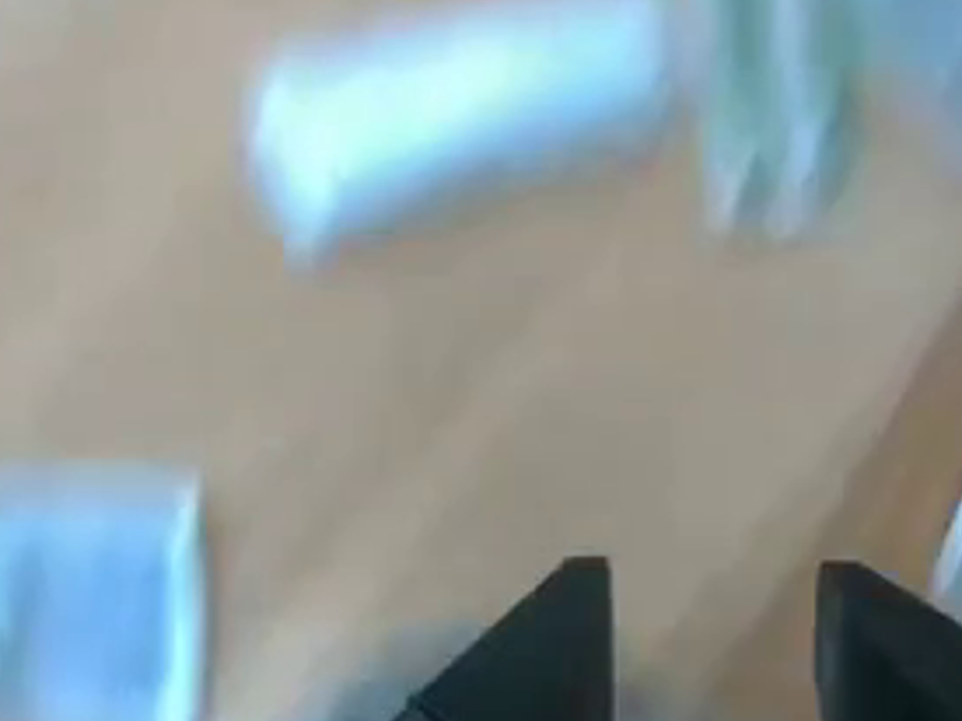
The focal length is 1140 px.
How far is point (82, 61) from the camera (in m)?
0.23
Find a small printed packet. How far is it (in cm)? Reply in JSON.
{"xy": [71, 659], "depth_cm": 22.6}
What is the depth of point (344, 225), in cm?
23.5
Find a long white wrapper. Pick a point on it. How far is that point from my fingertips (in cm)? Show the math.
Where the fingertips would meet: pixel (732, 624), depth ≈ 11.0 cm
Long white wrapper: pixel (428, 106), depth ≈ 23.7 cm
Ahead = object depth - fingertip depth = 23.7 - 11.0 = 12.7 cm
Right of the fingertips ≈ -5.2 cm
Down from the fingertips ≈ -8.6 cm
Straight-line distance = √(ahead² + right² + down²) = √(12.7² + (-5.2)² + (-8.6)²) = 16.2 cm
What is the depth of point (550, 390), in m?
0.24
